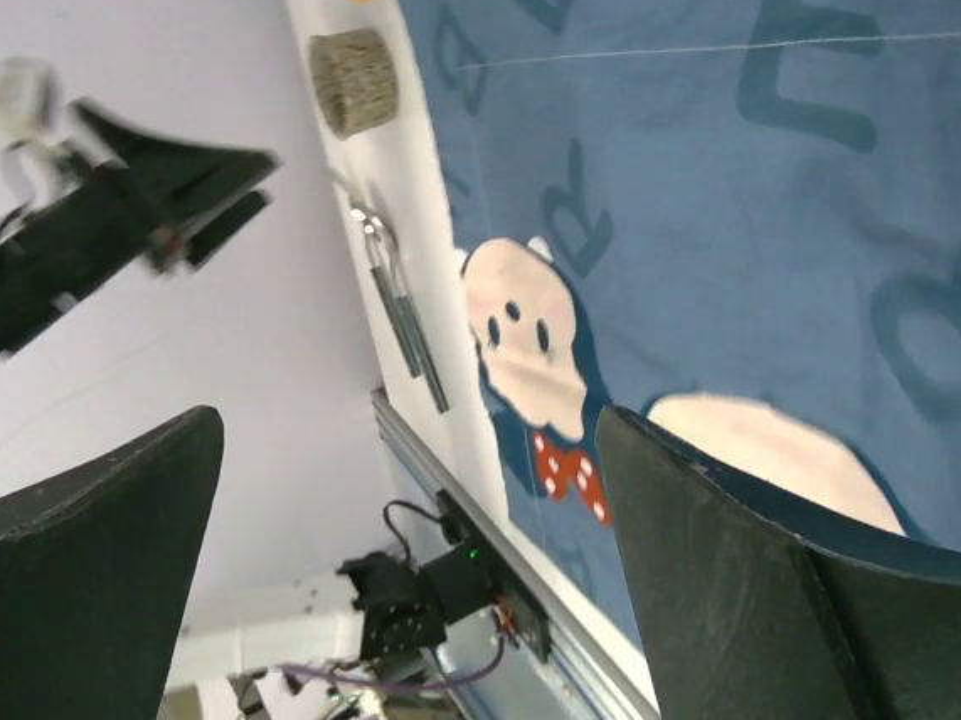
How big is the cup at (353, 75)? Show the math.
Real size: about 6.5 cm
Opposite edges: (342, 32), (368, 129)
Apparent size = sqrt((368 - 342)^2 + (129 - 32)^2) = 100 px
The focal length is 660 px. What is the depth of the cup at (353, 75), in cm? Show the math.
Depth = focal length * real size / apparent size = 660 * 6.5 / 100 = 42.9 cm
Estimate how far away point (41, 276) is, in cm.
37.6
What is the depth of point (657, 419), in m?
0.310
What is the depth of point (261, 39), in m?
0.673
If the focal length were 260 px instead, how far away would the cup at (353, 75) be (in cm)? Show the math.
Depth = focal length * real size / apparent size = 260 * 6.5 / 100 = 16.9 cm
